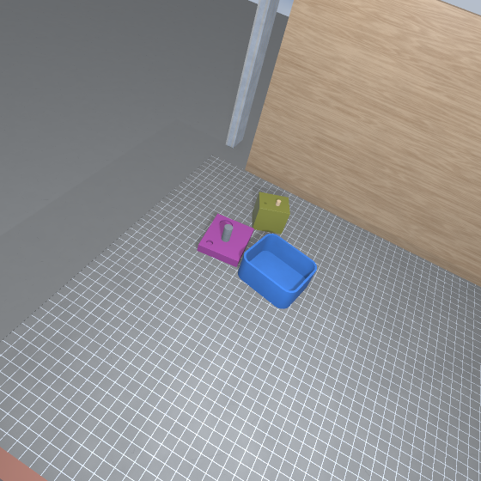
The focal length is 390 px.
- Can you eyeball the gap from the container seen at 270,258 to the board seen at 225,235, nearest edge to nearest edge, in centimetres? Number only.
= 0.6
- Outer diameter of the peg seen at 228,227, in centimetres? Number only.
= 1.8
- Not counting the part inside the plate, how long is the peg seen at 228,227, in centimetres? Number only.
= 3.5
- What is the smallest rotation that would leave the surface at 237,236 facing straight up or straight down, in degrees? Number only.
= 0
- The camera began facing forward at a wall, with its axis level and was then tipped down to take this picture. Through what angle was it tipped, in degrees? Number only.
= 45
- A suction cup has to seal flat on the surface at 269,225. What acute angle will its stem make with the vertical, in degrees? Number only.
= 90
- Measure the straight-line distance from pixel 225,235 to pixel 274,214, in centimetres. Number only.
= 12.6
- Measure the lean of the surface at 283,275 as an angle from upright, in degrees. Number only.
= 90
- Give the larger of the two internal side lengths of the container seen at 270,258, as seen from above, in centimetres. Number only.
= 11.7
